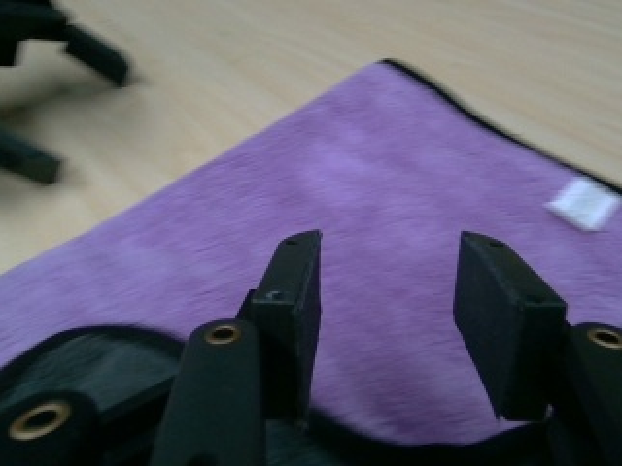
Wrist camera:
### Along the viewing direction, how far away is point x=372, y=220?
approximately 0.188 m

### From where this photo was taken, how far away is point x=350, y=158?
approximately 0.213 m

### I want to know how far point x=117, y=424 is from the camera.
approximately 0.066 m

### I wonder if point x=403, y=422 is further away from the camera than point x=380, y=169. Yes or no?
no

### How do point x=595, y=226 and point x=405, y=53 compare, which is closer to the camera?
point x=595, y=226

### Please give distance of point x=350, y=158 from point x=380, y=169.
approximately 0.017 m

